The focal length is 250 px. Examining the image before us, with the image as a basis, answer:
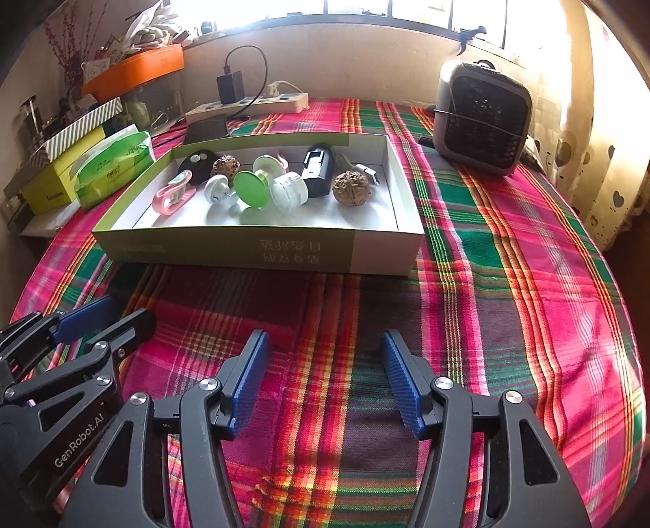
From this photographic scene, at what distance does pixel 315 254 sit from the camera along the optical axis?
0.454ft

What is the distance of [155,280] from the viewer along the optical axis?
0.498ft

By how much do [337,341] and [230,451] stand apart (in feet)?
0.259

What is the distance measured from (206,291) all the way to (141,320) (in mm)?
46

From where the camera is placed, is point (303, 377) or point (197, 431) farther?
point (303, 377)

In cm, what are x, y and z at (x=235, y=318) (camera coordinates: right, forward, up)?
(-5.0, 13.4, -2.6)

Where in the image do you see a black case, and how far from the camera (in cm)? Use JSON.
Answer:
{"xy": [319, 164], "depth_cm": 19.5}

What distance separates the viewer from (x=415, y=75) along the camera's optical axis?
0.403 meters

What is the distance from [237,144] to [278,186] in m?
0.104

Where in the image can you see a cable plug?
[365,169]

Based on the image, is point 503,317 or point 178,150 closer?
point 503,317

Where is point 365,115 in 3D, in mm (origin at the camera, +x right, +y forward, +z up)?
(74, 367, 271)

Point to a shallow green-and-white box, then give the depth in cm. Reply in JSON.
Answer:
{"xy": [228, 247], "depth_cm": 13.8}

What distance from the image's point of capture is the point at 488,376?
0.351 ft

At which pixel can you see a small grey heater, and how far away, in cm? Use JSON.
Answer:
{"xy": [481, 118], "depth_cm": 19.7}

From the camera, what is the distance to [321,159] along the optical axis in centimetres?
19.9

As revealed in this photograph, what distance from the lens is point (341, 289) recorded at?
0.476 ft

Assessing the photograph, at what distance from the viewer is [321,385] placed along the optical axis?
11.1cm

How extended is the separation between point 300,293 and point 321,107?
1.379ft

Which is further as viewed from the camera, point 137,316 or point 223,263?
point 223,263

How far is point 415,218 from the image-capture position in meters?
0.131
